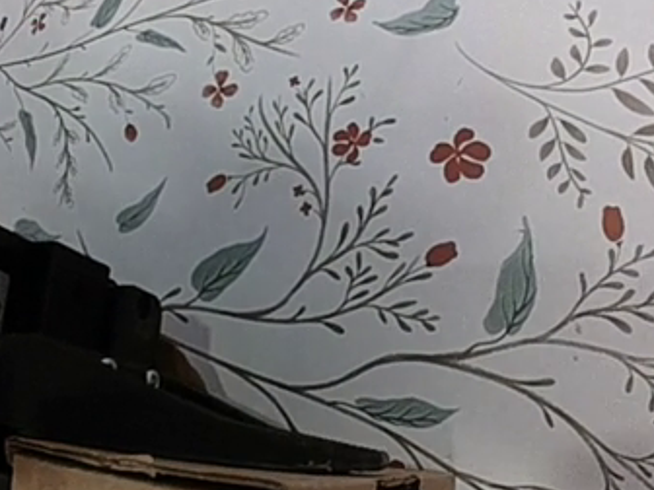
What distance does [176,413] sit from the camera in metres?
0.131

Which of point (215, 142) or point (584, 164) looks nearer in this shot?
point (584, 164)

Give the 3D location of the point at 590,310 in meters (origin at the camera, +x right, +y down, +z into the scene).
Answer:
(0.070, 0.017, 0.167)

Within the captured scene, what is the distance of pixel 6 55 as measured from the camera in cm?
30.0

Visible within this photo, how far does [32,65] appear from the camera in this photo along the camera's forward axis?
287mm

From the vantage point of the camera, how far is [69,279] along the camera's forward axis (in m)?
0.156

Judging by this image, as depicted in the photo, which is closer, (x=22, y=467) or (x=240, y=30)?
(x=22, y=467)

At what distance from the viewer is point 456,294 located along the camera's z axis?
0.602ft

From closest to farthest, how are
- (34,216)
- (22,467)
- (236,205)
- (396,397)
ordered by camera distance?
(22,467) < (396,397) < (236,205) < (34,216)

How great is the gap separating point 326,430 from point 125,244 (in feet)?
0.342

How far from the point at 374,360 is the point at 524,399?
0.045 meters

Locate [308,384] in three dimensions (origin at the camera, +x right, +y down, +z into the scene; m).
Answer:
(-0.005, 0.041, 0.196)

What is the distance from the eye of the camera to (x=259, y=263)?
0.695ft

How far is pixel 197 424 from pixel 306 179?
0.329 ft

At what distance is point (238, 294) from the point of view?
212 millimetres

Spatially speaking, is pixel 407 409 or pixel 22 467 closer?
pixel 22 467

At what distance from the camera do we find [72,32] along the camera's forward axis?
27.9 centimetres

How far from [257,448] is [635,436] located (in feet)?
0.319

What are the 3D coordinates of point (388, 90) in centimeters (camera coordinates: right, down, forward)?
(2.0, -4.8, 20.5)

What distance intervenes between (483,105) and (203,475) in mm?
140

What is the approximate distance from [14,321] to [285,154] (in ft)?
0.348

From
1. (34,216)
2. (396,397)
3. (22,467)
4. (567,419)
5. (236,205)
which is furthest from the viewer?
(34,216)

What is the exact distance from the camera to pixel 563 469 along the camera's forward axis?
16.1cm
